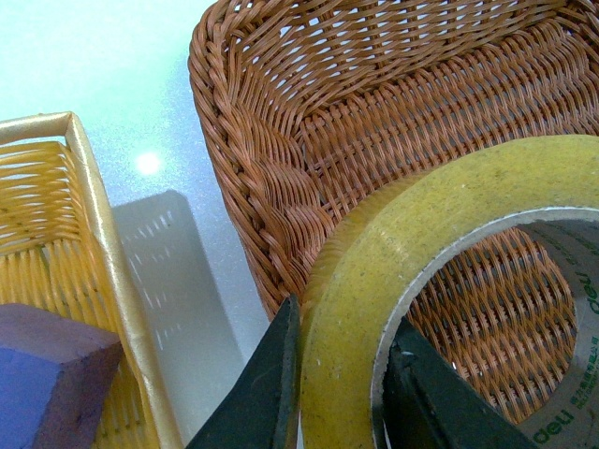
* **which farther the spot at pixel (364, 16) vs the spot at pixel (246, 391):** the spot at pixel (364, 16)
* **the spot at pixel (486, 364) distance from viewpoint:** 196 millimetres
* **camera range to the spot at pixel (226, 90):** 156 millimetres
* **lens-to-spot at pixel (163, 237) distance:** 210 millimetres
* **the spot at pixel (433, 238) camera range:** 76 millimetres
